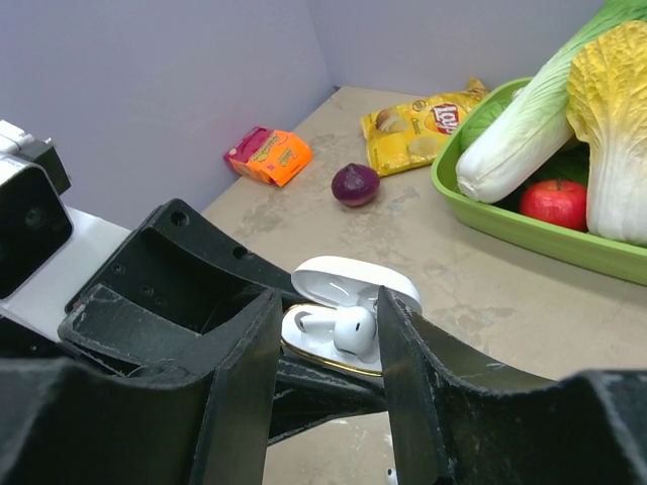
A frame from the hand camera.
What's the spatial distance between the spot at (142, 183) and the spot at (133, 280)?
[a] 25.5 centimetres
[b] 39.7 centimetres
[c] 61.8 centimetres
c
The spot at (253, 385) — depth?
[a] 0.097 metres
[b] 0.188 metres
a
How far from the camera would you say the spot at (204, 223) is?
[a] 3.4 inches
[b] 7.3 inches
b
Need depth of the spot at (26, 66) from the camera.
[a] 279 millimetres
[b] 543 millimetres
b
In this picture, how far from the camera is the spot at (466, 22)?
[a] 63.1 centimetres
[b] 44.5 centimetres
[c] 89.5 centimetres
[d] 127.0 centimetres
a
